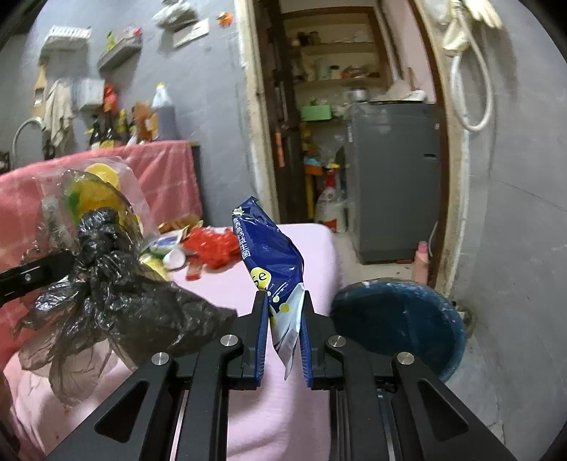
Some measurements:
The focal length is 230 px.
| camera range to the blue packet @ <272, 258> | 14 centimetres |
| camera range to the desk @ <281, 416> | 14 centimetres |
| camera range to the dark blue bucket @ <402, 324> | 41 centimetres |
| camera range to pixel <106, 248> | 11 centimetres |
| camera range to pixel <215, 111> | 71 centimetres |
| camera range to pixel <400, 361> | 6 centimetres |
